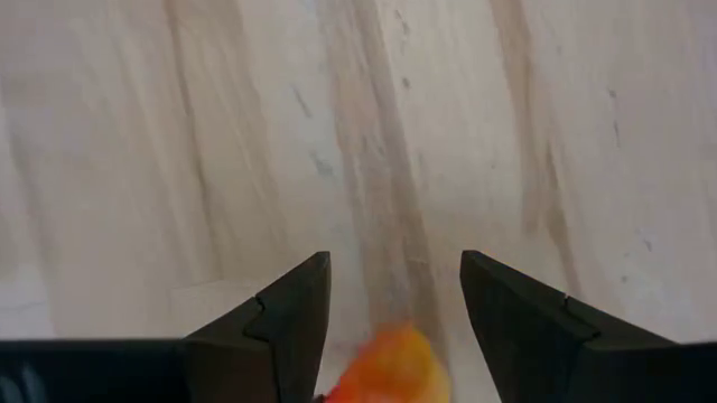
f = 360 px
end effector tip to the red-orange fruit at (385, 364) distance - 3.2cm.
